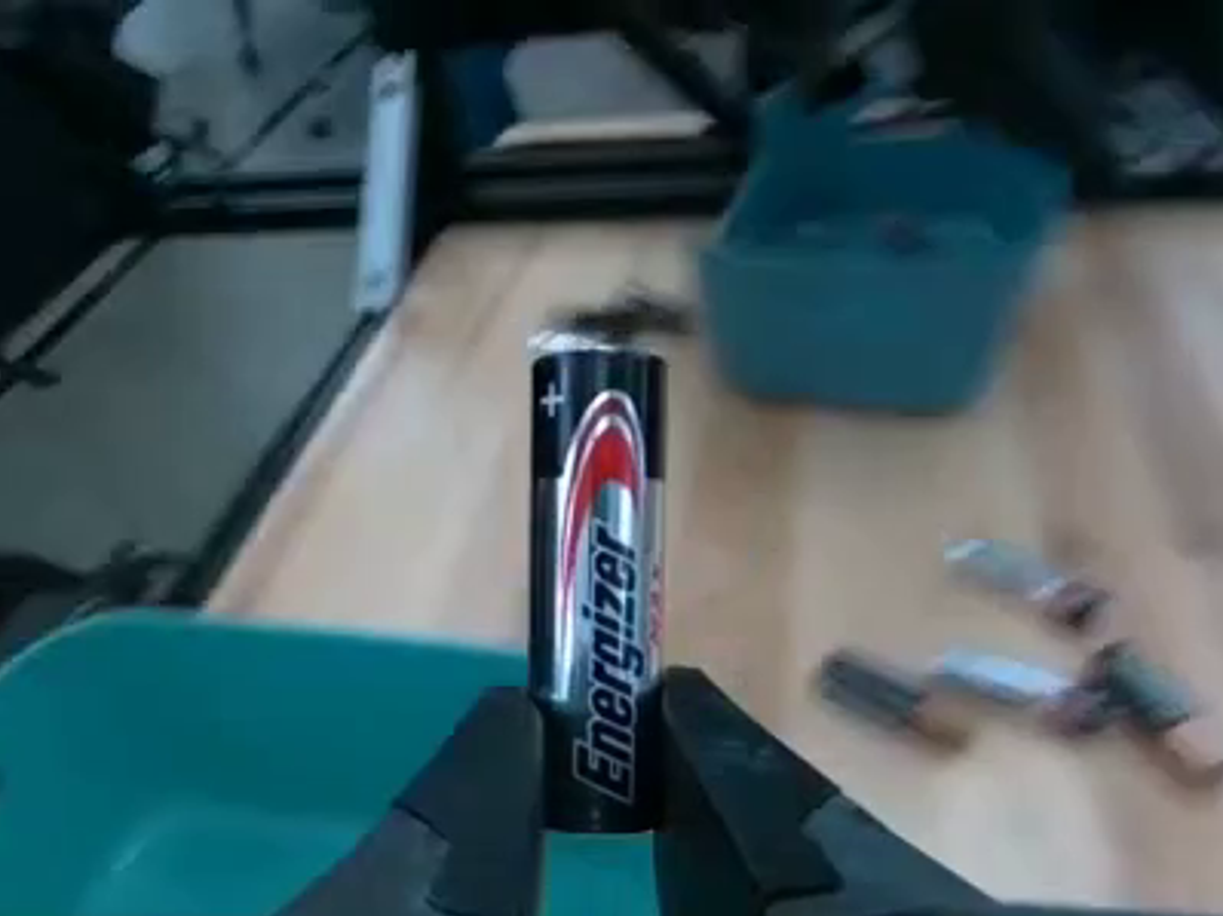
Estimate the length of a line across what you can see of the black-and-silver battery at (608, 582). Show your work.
Actual size: about 1.4 cm
Opposite edges: (532, 581), (661, 583)
Apparent size = sqrt((661 - 532)^2 + (583 - 581)^2) = 129 px
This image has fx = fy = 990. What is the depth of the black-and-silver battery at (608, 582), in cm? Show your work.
Distance = focal length * actual size / apparent size = 990 * 1.4 / 129 = 10.7 cm
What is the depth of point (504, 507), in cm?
43.3
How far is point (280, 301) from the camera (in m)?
0.620
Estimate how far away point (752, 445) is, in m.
0.438
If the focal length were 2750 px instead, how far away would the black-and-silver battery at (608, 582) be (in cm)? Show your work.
Distance = focal length * actual size / apparent size = 2750 * 1.4 / 129 = 29.8 cm
